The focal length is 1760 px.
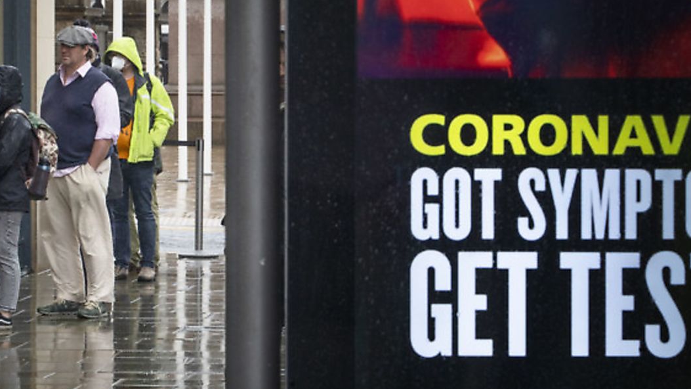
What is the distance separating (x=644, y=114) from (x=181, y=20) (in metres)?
27.4

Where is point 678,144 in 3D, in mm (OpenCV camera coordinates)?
(584, -87, 3102)

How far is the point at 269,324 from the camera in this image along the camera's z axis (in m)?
3.14

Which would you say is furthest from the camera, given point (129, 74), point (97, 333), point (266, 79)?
point (129, 74)

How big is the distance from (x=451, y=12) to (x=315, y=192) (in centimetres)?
40

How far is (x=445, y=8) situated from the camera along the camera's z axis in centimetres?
310

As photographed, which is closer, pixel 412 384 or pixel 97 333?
pixel 412 384

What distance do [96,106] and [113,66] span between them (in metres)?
2.45

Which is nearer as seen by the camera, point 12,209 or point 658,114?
point 658,114

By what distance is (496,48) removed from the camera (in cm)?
311

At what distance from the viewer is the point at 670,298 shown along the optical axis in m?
3.11

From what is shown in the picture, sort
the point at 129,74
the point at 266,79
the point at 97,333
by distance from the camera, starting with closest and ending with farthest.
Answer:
the point at 266,79 < the point at 97,333 < the point at 129,74

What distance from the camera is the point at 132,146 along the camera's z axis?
47.6 feet

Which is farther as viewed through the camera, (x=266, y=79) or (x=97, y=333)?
(x=97, y=333)

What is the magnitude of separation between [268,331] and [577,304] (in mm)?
550

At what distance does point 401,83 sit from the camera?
3.11m

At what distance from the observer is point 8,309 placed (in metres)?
11.8

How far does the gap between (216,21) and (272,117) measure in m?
38.1

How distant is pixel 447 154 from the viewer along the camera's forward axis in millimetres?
3099

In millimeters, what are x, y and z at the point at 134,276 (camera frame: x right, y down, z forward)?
(-1801, 696, 14961)

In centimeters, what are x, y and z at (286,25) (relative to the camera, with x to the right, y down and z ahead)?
(-10, -30, 311)

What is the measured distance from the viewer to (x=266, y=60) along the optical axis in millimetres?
3104

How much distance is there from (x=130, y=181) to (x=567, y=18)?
11.6 meters
